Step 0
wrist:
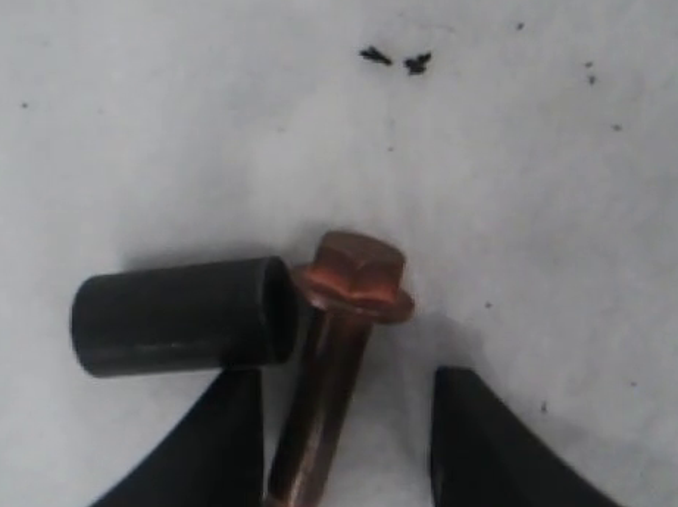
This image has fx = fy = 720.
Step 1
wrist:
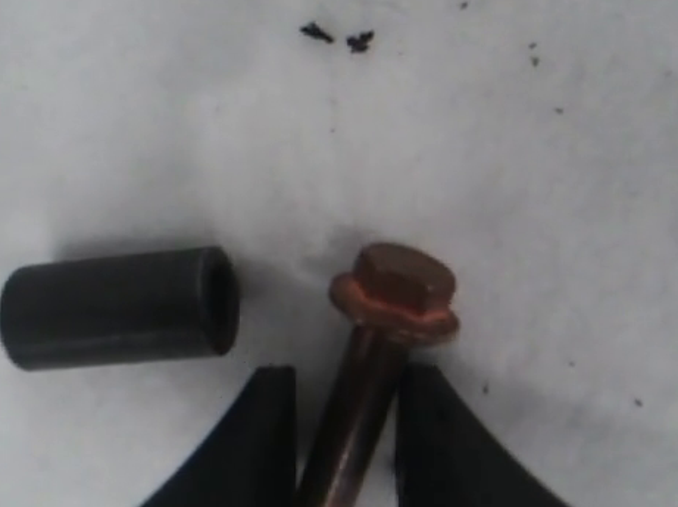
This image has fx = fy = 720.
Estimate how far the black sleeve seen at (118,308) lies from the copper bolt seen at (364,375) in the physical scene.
3.7 cm
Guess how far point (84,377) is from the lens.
12.5 cm
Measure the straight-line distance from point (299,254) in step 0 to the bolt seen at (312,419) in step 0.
2.7 cm
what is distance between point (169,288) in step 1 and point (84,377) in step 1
3.0 cm
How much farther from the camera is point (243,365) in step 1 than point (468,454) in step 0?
2.7 cm
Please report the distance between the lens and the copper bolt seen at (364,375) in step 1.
10.6 cm
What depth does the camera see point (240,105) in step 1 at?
11.4 cm
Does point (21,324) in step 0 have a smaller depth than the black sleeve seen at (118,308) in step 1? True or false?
false
